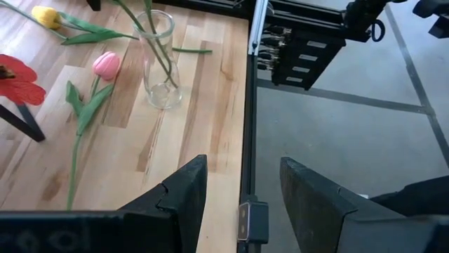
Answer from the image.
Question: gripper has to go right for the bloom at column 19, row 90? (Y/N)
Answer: N

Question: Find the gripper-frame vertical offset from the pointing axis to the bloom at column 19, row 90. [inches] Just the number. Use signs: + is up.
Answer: 1.4

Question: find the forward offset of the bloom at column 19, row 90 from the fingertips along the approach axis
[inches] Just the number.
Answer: 0.4

